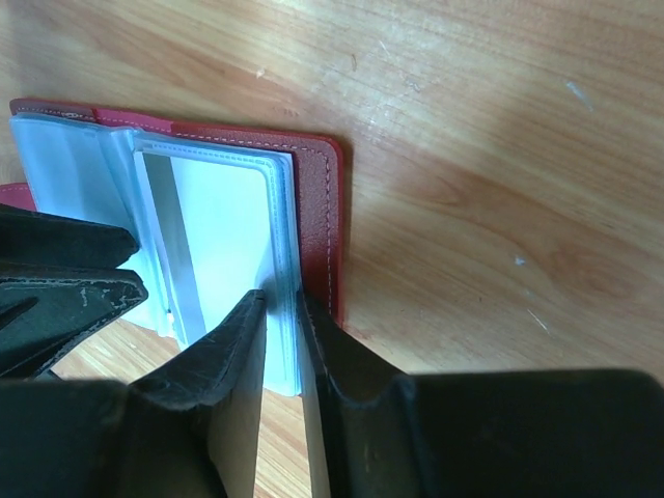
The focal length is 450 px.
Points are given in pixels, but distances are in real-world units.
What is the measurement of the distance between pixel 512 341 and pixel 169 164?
114 mm

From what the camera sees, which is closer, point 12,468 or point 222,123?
point 12,468

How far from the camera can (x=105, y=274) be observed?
14.7cm

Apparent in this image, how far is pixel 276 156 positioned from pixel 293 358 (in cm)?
7.4

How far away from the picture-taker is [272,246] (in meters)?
0.137

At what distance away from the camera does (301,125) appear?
0.123 metres

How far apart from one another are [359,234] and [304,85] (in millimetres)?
44

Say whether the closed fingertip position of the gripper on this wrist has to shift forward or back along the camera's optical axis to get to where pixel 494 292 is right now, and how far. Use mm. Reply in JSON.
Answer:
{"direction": "back", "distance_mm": 28}

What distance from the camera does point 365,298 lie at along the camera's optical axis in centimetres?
14.1

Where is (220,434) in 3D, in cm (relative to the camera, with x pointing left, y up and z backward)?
(1.5, -2.5, -5.9)

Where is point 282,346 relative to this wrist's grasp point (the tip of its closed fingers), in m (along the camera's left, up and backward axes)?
(-0.004, -0.017, -0.009)

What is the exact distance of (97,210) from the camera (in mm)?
177

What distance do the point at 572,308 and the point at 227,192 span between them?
0.098 metres

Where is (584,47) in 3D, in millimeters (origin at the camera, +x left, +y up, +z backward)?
(-47, 38, -88)

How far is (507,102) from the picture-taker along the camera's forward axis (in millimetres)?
98

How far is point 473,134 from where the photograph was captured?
10.4 cm

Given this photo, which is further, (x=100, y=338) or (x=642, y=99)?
(x=100, y=338)

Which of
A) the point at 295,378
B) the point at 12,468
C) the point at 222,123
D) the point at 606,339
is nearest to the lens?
the point at 12,468

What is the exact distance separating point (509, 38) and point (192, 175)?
3.70 inches

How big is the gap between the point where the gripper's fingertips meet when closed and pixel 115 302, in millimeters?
56

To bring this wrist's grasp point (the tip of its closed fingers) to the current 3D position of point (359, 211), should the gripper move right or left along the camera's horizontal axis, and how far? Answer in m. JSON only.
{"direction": "right", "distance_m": 0.029}

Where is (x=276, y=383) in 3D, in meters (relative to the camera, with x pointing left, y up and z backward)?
(0.021, -0.051, -0.169)

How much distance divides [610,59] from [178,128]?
11.4 centimetres

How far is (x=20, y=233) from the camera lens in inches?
6.03

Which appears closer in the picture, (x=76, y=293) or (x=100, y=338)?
(x=76, y=293)

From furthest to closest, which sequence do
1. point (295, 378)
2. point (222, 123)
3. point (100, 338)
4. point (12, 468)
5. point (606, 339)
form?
point (100, 338)
point (295, 378)
point (222, 123)
point (606, 339)
point (12, 468)

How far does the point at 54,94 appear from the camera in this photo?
0.168 metres
